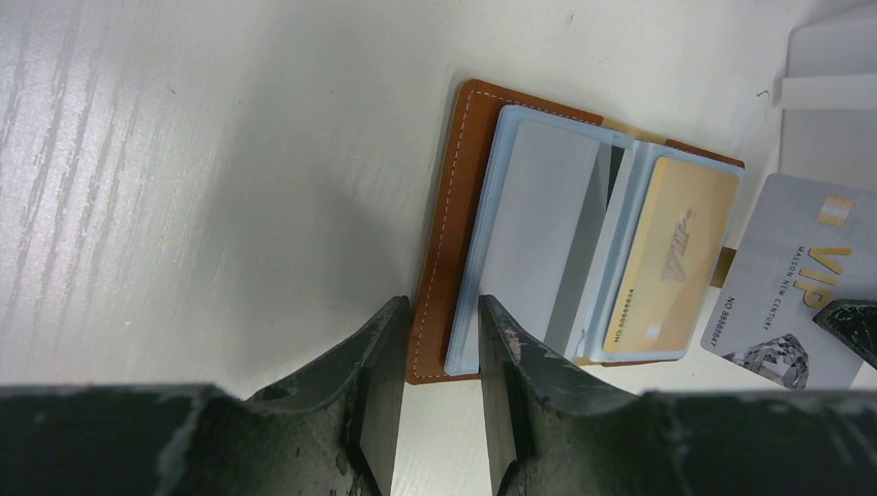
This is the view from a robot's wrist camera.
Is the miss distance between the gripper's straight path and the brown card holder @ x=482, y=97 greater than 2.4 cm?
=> Yes
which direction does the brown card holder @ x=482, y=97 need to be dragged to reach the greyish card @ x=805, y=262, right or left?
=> Right
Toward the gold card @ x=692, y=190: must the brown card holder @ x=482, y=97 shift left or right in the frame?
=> Right
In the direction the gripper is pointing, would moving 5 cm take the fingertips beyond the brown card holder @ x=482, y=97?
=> Yes
